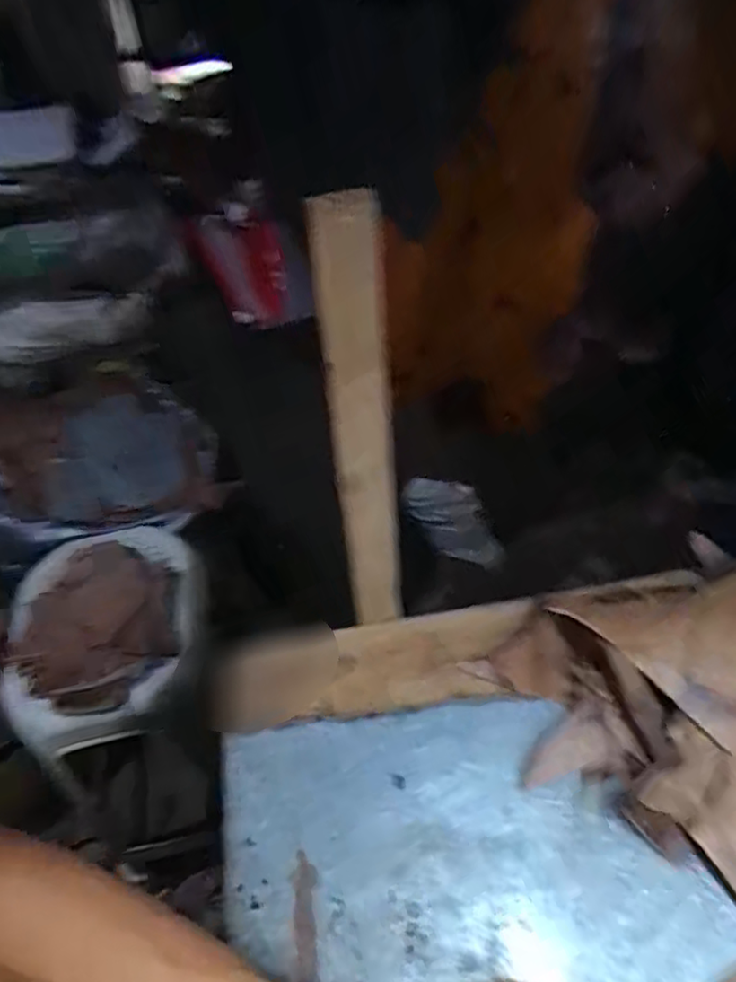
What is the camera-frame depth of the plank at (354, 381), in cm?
46.7
